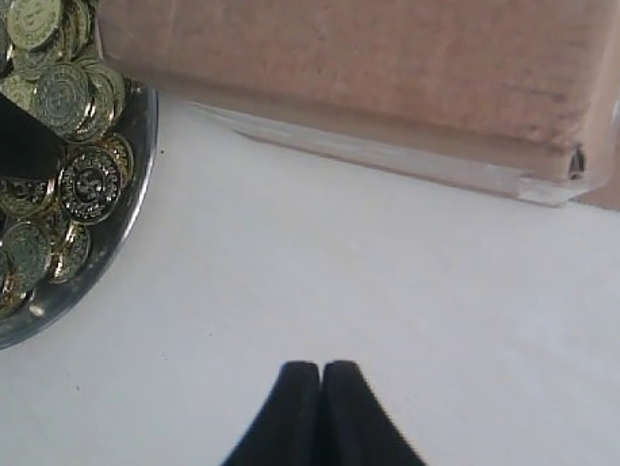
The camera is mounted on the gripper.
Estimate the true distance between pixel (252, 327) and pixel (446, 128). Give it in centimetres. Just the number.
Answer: 14.7
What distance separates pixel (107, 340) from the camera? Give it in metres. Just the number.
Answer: 0.295
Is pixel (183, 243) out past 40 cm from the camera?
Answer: No.
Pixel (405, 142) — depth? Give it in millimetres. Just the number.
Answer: 166
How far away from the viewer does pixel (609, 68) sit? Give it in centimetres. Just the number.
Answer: 14.4
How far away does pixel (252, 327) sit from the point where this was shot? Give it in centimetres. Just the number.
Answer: 27.4
